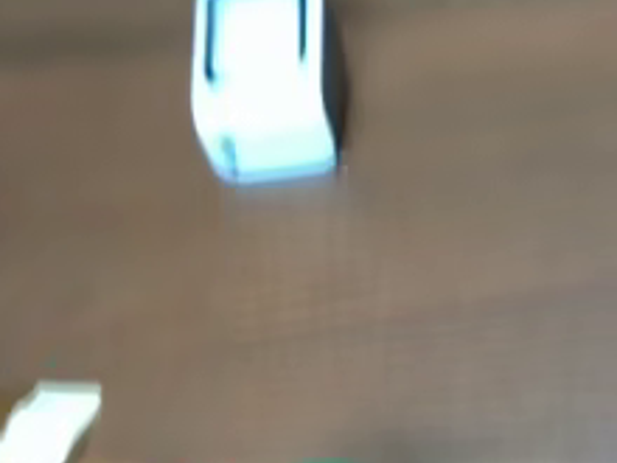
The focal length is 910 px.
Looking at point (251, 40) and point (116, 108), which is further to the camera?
point (116, 108)

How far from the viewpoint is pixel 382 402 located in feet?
1.605

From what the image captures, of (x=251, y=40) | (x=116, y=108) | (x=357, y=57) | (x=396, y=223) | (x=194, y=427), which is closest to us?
(x=194, y=427)

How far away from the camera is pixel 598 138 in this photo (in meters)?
0.557

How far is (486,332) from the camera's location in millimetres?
495

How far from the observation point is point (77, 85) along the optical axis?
2.567 ft

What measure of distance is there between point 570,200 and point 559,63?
12.3 centimetres

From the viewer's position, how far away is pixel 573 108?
1.905ft

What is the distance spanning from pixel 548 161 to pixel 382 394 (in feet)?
0.600

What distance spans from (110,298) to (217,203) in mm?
95

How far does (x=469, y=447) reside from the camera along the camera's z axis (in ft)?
1.491

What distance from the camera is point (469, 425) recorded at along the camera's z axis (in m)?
0.462

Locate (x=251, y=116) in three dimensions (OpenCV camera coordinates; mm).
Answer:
(-34, -71, 593)

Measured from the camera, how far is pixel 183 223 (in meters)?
0.634

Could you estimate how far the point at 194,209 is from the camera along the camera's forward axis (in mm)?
641

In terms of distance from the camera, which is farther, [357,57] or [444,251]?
[357,57]

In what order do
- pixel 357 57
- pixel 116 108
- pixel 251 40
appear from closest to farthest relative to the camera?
pixel 251 40 < pixel 357 57 < pixel 116 108

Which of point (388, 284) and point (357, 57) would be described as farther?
point (357, 57)

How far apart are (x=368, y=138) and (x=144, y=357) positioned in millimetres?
207

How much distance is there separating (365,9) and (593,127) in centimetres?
22.5

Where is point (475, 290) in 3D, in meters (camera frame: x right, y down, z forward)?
(0.097, 0.034, 0.517)

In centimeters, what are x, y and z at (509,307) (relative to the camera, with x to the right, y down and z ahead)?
(11.3, 4.2, 50.1)

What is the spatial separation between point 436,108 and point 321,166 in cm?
8.8
